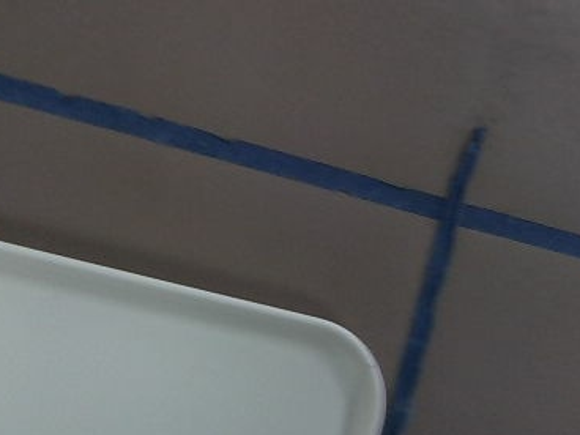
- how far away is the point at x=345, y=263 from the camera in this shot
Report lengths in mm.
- Close to 298 millimetres.
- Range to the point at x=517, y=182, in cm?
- Its depth is about 30.9 centimetres.
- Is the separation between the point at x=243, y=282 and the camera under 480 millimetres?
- yes
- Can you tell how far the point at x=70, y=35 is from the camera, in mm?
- Depth: 286 millimetres.
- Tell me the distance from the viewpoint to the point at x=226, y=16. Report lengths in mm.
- Around 295 millimetres.
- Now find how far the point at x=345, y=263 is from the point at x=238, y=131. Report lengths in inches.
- approx 2.7 inches
